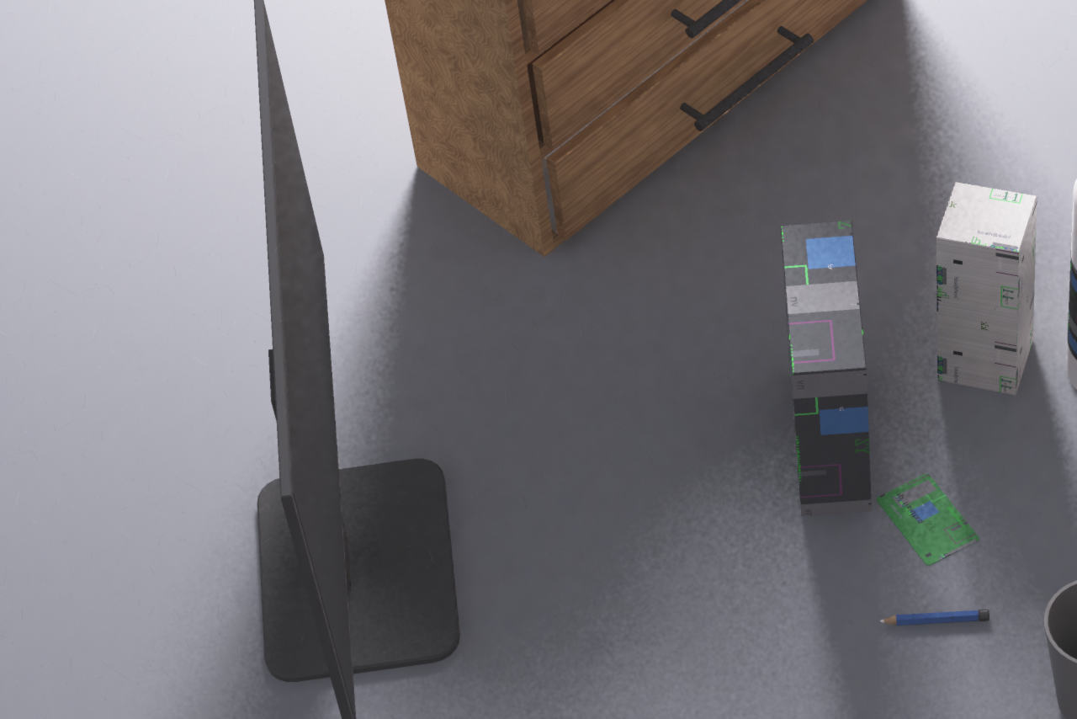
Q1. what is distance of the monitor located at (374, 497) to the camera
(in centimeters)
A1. 280 cm

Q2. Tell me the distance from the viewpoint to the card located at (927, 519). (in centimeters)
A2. 273 cm

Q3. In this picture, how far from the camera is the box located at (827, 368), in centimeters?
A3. 260 cm

